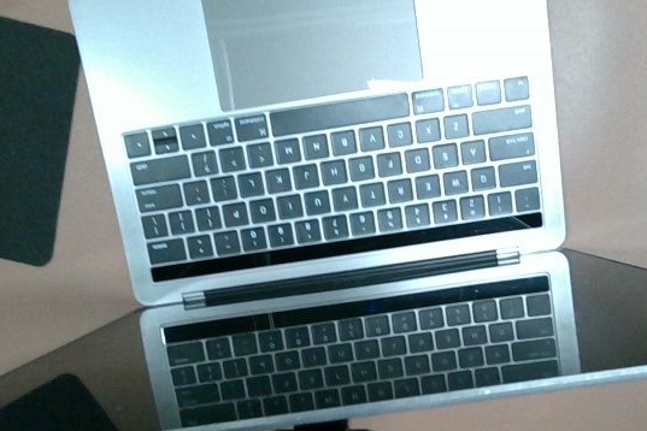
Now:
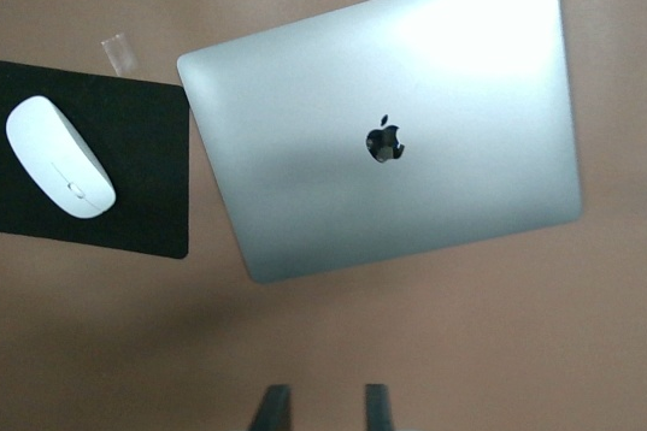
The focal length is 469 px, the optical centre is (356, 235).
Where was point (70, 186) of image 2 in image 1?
out of view
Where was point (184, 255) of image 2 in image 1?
[47, 261]
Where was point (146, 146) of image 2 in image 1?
[12, 107]
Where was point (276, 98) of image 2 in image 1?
[194, 58]
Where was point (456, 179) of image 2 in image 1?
[414, 184]
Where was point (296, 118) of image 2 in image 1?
[218, 87]
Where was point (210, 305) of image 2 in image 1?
[74, 335]
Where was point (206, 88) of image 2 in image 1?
[103, 37]
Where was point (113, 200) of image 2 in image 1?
out of view
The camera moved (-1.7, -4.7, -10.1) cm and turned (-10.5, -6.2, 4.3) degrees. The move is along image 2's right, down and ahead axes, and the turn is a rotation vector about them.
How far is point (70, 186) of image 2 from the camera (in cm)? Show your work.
Match in image 1: out of view, so can't triangulate
Depth ≈ 41.4 cm
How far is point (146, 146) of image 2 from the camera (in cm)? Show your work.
Match in image 1: (12, 107)
Lens distortion: small
With the camera's turn undone = (12, 107) rotated by (10.5, 6.2, -4.3) degrees = (55, 47)
Parallax in y = 47 − 146 = -99 px
Pixels from centre = 47 − 235 = -188 px
Depth = (focal length × move down − pixels from centre × move ahead) ÷ parallax = (469 × (-4.7) − (-188) × (-10.1)) ÷ (-99) = (-2204.3 − 1898.8) ÷ (-99) = -4103.1 ÷ (-99) = 41.4 cm
